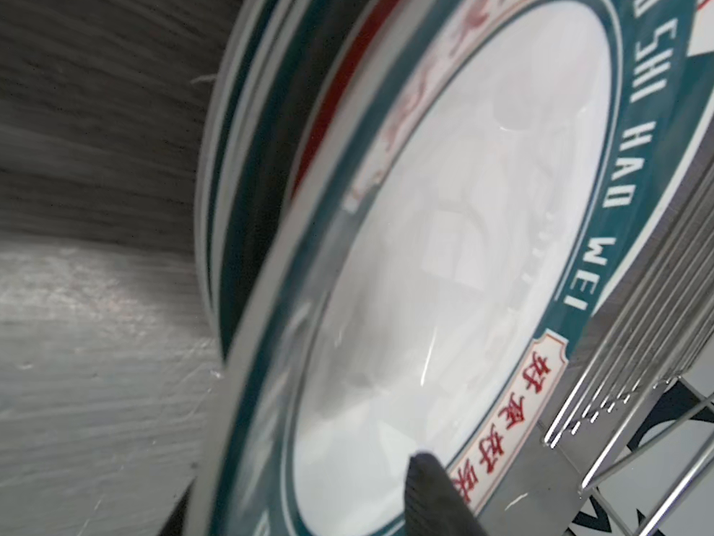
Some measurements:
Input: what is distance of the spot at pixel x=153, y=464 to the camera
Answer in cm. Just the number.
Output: 14.9
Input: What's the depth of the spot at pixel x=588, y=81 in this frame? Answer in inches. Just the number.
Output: 5.1
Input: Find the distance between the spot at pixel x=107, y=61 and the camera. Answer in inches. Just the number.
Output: 3.3
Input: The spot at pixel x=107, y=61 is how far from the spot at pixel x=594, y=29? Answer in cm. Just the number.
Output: 11.0
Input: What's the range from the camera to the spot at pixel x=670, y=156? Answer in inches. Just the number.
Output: 7.0
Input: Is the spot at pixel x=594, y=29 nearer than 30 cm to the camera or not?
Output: Yes
